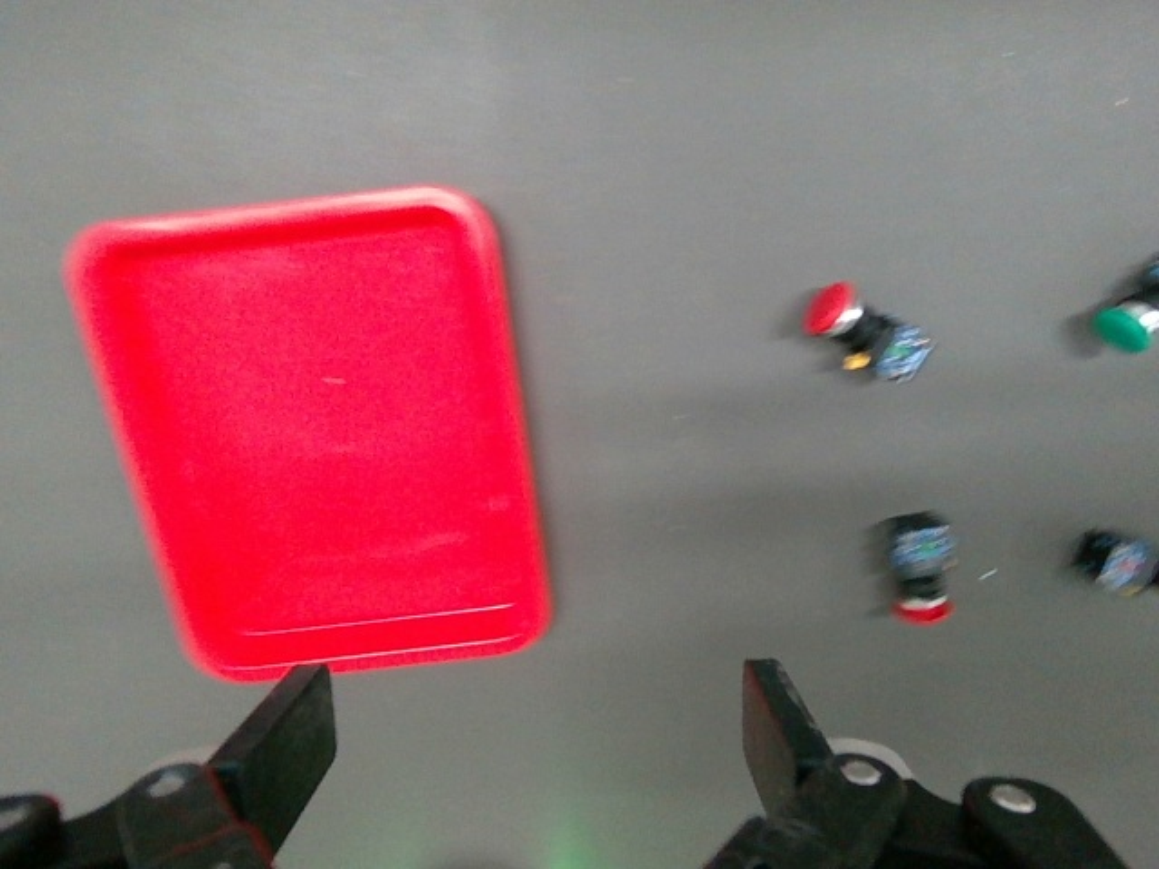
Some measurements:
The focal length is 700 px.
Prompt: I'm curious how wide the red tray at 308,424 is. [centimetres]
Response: 27.3cm

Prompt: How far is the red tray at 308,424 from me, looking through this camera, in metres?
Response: 0.493m

